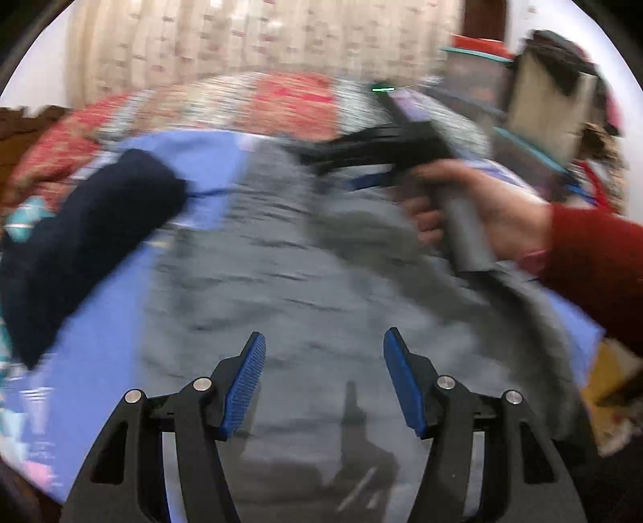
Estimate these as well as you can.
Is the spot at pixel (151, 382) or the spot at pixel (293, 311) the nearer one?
the spot at pixel (151, 382)

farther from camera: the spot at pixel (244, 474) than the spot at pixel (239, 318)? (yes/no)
no

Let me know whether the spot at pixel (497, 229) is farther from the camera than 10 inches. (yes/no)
no

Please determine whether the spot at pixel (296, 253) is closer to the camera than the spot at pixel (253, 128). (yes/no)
yes

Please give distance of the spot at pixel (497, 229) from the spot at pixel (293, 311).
about 8.2 inches

